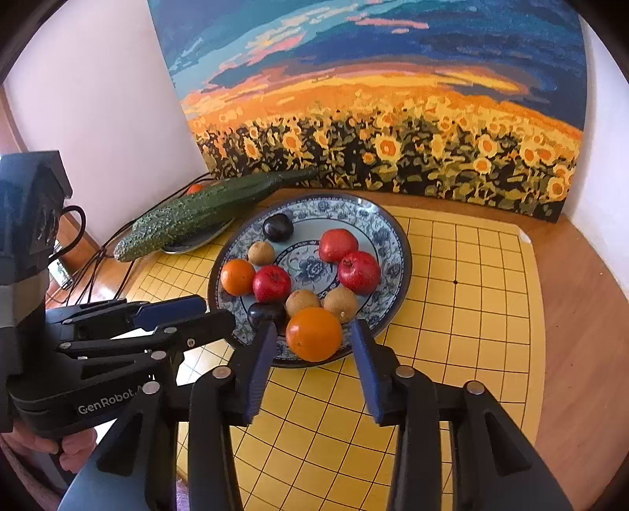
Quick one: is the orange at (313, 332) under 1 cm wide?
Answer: No
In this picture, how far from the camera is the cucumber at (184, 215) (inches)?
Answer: 9.4 in
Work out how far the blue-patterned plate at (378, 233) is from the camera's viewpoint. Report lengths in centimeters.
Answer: 20.6 cm
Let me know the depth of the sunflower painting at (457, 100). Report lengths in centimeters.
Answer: 14.9 cm
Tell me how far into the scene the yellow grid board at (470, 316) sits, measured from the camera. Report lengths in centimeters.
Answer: 14.9 cm
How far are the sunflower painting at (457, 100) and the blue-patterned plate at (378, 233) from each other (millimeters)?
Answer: 148 mm
